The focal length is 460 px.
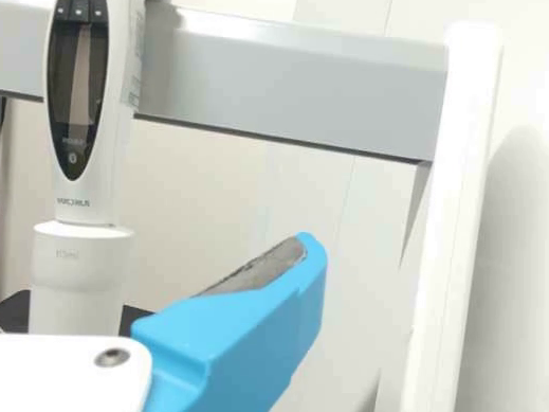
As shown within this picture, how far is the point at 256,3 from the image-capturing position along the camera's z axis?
92.8cm

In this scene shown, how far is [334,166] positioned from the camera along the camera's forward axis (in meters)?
0.348

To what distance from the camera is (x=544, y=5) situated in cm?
21.3

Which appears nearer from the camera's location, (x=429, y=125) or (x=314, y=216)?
(x=429, y=125)

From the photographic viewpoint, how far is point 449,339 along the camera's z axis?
0.181m

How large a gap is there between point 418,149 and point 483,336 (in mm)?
107

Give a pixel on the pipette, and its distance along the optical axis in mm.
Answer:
[88, 138], 176 mm

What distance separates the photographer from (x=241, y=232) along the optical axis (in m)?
0.998

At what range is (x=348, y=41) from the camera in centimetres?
19.3

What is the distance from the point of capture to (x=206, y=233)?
101.0 centimetres

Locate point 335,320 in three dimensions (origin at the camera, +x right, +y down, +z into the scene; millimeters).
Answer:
(43, 80, 330)

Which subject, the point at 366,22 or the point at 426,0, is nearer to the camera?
the point at 426,0

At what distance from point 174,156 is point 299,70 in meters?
0.839

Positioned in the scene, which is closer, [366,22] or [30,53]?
[30,53]

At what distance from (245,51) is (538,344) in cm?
18.0

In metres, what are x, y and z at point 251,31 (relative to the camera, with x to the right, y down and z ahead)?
(-0.010, -0.074, 0.191)

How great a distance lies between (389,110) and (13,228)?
1.091 meters

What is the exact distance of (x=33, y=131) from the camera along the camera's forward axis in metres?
1.004
